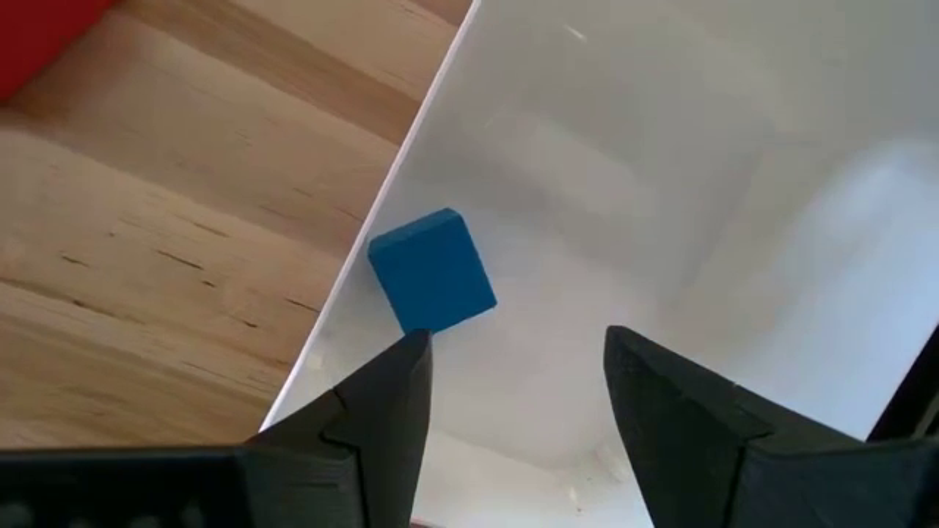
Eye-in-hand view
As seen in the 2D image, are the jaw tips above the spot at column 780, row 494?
Yep.
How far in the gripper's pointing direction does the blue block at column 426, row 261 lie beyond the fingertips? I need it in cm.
3.9 cm.
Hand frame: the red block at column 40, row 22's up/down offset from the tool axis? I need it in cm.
Up by 7.2 cm.
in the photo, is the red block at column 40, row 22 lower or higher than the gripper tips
Higher.
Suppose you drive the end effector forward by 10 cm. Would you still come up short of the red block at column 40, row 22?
Nope.
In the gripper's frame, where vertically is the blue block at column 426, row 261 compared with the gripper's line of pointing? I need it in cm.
Up by 0.6 cm.
